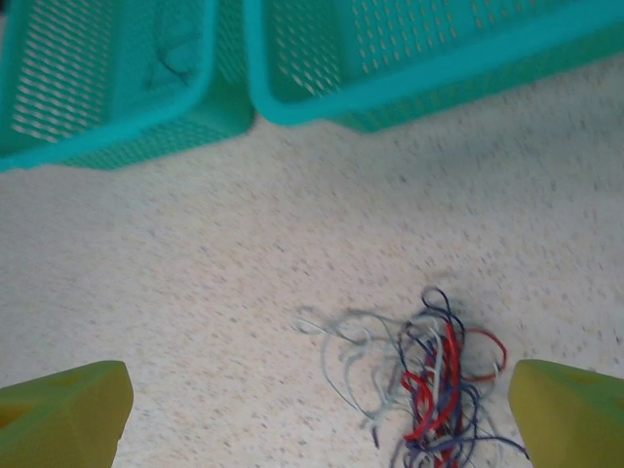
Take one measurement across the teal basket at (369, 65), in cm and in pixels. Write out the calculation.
Physical span: about 20.8 cm
Edges: (249, 65), (576, 65)
Span in the image = 576 - 249 = 327 px
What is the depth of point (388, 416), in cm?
25.9
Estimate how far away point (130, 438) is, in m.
0.34
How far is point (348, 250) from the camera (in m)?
0.30
